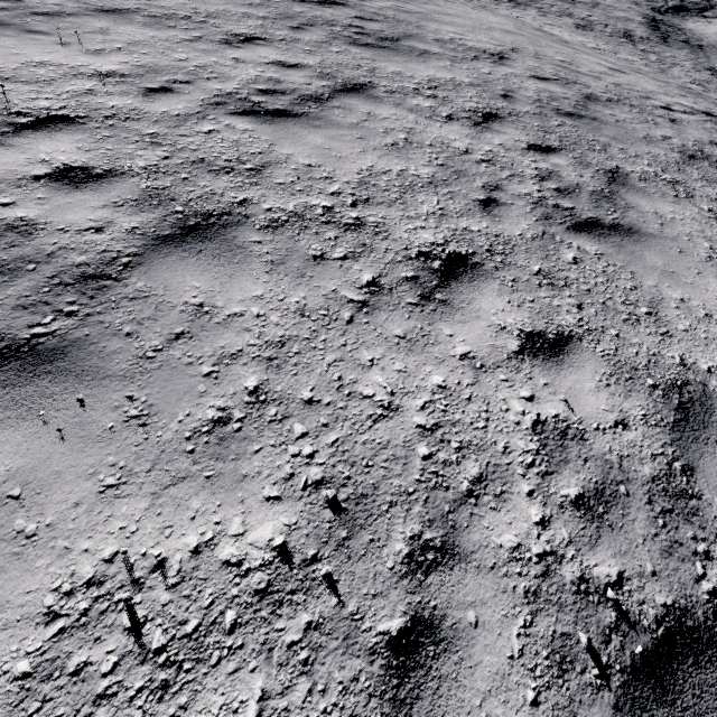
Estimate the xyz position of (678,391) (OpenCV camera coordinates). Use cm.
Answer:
(257, 27, 288)

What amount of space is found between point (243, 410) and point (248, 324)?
654mm

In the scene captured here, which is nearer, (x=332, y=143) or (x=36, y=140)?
(x=36, y=140)

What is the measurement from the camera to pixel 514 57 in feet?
28.0

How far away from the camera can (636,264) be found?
3.93m

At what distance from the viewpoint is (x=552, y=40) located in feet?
40.9

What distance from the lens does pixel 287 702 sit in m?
1.41

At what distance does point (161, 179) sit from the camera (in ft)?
10.5

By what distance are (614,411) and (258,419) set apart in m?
2.51

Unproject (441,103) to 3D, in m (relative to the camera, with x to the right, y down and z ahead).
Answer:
(1.33, -4.07, 5.72)

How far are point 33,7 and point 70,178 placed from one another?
16.1ft

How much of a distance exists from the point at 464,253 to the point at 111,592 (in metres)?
3.42

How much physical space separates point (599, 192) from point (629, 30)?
7199 cm

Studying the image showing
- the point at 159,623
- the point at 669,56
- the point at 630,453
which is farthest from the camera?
the point at 669,56

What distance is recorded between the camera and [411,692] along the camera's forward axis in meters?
1.49

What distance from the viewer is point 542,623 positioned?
173cm

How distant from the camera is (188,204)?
10.1ft

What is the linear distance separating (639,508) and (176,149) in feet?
15.8

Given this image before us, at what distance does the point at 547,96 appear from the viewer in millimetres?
7137

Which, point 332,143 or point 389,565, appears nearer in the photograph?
point 389,565

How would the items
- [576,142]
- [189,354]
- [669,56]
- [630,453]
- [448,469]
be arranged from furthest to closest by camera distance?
[669,56], [576,142], [630,453], [189,354], [448,469]

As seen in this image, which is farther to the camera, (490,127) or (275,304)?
(490,127)

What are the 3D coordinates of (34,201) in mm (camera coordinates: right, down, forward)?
(-2500, -1213, 2764)
